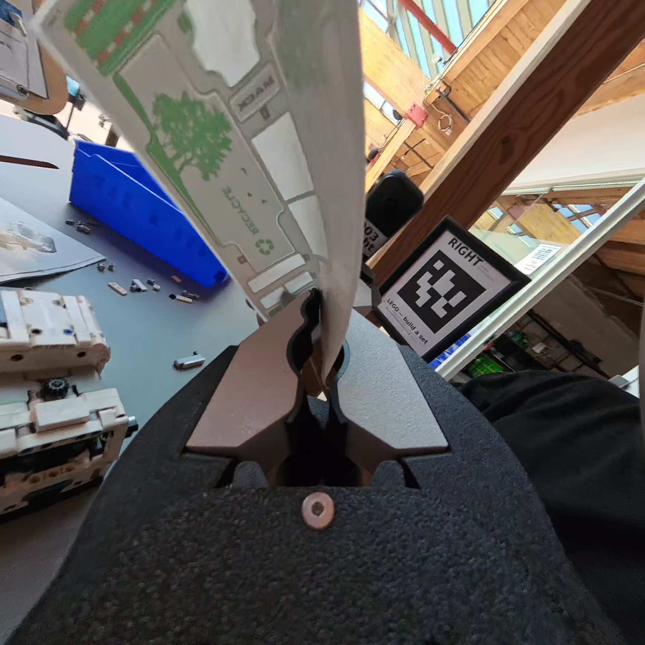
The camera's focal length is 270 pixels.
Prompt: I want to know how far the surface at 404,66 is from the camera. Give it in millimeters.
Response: 4399 mm

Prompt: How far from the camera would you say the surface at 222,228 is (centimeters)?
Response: 11.8 cm

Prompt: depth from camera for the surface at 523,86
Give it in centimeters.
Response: 68.3 cm

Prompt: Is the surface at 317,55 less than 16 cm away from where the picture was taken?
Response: Yep

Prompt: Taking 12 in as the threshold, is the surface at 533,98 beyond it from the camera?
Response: Yep

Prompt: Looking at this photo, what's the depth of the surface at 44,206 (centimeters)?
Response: 42.0 cm

